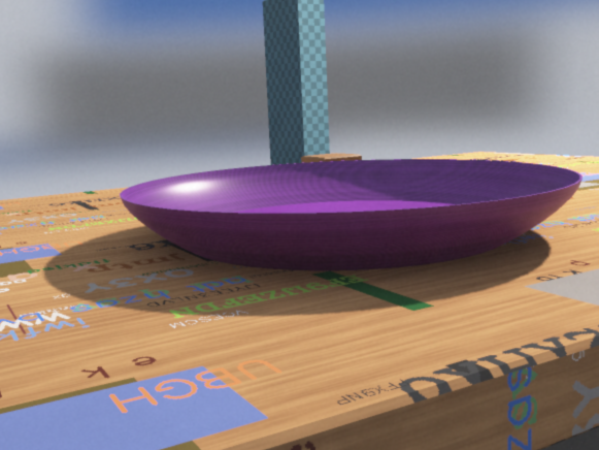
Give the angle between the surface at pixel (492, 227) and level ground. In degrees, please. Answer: 44 deg
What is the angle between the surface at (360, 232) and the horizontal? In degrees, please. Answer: 50 deg
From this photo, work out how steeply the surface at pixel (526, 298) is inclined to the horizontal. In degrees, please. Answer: 0 deg
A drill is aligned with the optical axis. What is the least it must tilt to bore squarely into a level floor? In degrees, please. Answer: 80 deg
